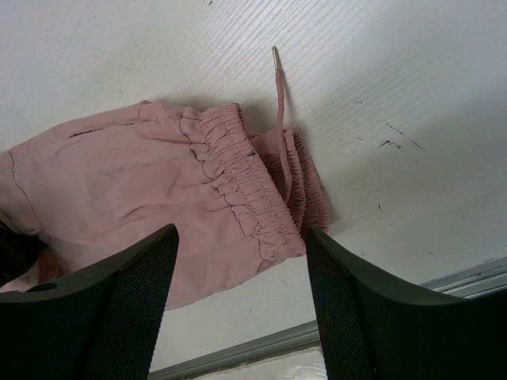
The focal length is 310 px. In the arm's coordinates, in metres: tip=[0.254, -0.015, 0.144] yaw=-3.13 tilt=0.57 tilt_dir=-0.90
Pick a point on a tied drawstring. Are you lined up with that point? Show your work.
Tied drawstring: at (280, 138)
Going straight down, the gripper lands at: (302, 154)
Gap right in the picture ~ -0.016 m
Gap up in the picture ~ 0.014 m
Picture right, in the arm's axes = (cos(yaw), sin(yaw)) = (cos(-3.13), sin(-3.13)) = (-1.000, -0.012)
Picture up, in the arm's axes = (-sin(yaw), cos(yaw)) = (0.012, -1.000)
Move = gap right * picture right + gap up * picture up = -0.016 * (-1.000, -0.012) + 0.014 * (0.012, -1.000) = (0.016, -0.014) m
New position = tip + move = (0.254, -0.015) + (0.016, -0.014) = (0.270, -0.029) m
Length of the move = sqrt(0.016**2 + (-0.014)**2) = 0.021 m
Lined up (within 0.02 m)? 0.021 >= 0.02, so no
